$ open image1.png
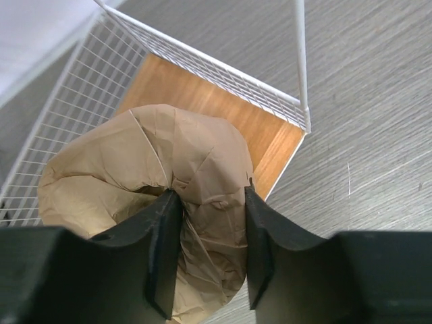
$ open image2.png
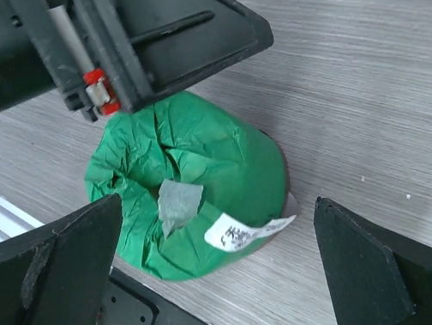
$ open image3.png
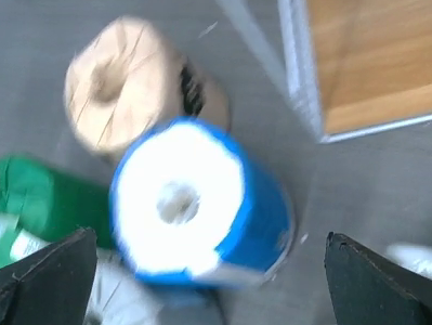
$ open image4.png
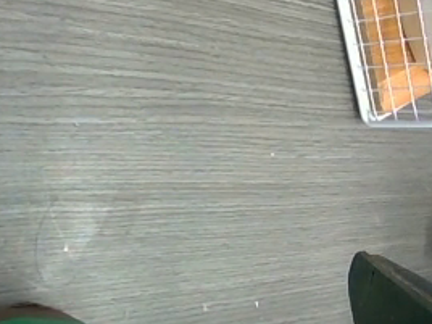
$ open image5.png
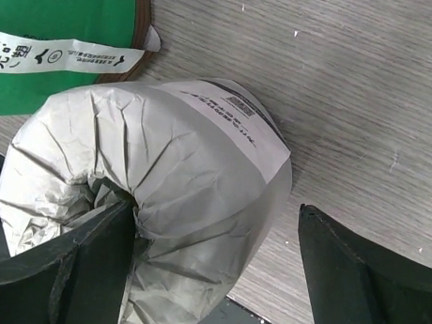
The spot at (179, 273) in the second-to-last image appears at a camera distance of 11.7 in.
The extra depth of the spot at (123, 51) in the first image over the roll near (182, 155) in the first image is 7.4 in.
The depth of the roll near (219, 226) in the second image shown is 6.9 in.
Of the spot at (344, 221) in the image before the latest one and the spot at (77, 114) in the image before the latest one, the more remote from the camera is the spot at (344, 221) in the image before the latest one.
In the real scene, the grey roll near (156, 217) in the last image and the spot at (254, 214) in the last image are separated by 1.3 in, point to point.
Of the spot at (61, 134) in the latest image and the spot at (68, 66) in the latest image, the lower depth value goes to the spot at (61, 134) in the latest image.
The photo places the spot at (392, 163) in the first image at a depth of 8.3 in.
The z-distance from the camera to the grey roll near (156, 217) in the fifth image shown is 4.8 in.
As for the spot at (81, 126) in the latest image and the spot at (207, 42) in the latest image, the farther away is the spot at (207, 42) in the latest image.
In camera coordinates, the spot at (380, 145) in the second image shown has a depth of 10.3 in.
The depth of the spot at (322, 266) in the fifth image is 4.4 in.
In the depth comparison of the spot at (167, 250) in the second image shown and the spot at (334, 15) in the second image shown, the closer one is the spot at (167, 250) in the second image shown.
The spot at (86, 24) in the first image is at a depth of 13.5 in.
